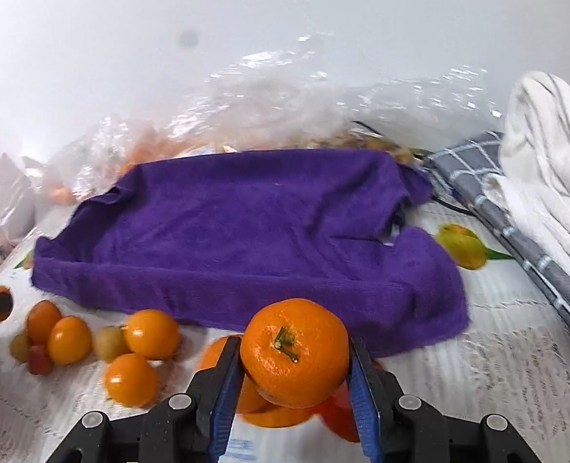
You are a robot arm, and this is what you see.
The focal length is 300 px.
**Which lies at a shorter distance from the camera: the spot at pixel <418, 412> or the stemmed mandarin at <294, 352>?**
spot at pixel <418, 412>

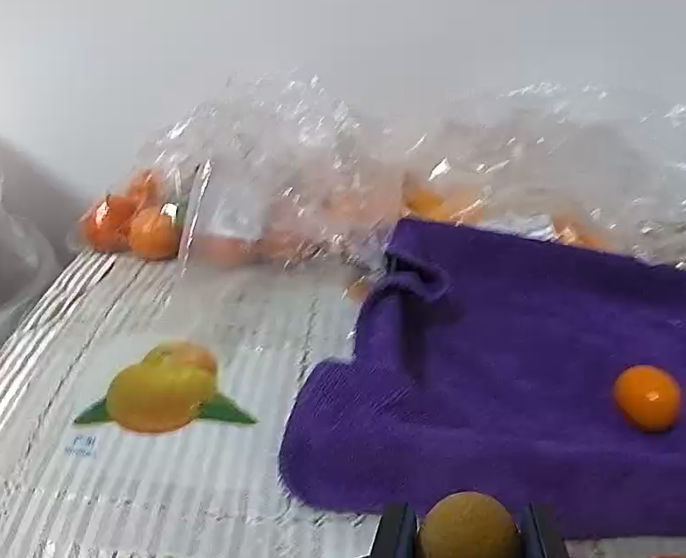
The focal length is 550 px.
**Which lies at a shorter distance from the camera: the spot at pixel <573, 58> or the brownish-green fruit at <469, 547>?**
brownish-green fruit at <469, 547>

